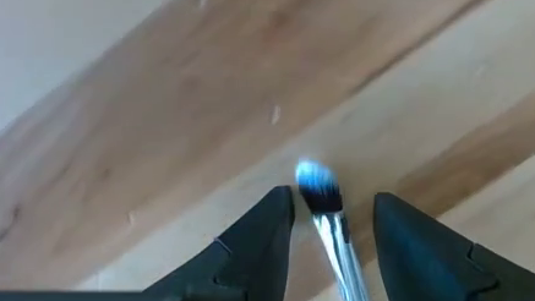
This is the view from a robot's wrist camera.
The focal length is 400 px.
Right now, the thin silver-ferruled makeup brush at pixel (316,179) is 1.8 cm from the gripper tips.
